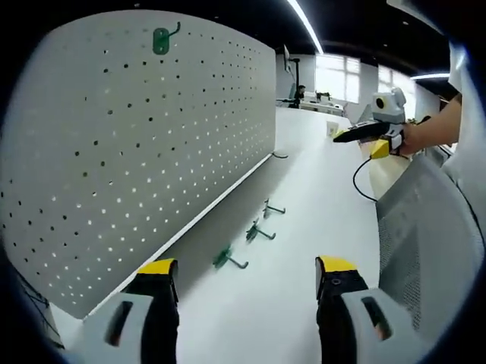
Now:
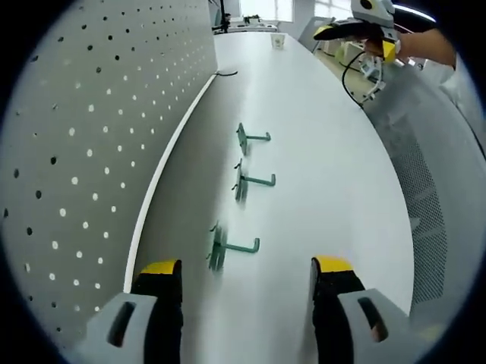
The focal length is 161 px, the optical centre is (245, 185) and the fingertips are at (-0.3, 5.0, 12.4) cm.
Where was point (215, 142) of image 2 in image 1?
[246, 204]
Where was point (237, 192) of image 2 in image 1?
[247, 235]
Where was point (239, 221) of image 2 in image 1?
[243, 250]
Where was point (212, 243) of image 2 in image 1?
[221, 251]
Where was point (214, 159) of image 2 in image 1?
[241, 213]
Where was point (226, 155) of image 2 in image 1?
[251, 213]
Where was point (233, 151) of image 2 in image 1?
[256, 212]
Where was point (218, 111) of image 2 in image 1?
[259, 185]
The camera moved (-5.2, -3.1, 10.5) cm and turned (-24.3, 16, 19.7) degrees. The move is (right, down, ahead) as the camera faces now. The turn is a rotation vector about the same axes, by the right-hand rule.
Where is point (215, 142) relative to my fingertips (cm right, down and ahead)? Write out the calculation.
Same point in image 1: (246, 204)
Lens distortion: too large to triangulate
Estimated depth ≈ 21.3 cm
Right of the camera ≈ -4.2 cm
Down from the camera ≈ -6.0 cm
From the fingertips = (right, down, depth) − fingertips = (-4.2, -6.0, 21.3) − (-0.3, 5.0, 12.4) = (-3.9, -11.0, 8.9) cm
Is that point where the fingertips would close? no
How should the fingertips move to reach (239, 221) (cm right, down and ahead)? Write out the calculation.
Same point in image 1: (243, 250)
Lens distortion: too large to triangulate
Estimated depth ≈ 15.6 cm
Right of the camera = (x − centre x) × depth / focal length = (239 − 245) × 15.6 / 161 = -0.6 cm
Down from the camera = (y − centre y) × depth / focal length = (221 − 185) × 15.6 / 161 = 3.5 cm
From the fingertips = (right, down, depth) − fingertips = (-0.6, 3.5, 15.6) − (-0.3, 5.0, 12.4) = (-0.3, -1.5, 3.2) cm
Is that point where the fingertips would close? no
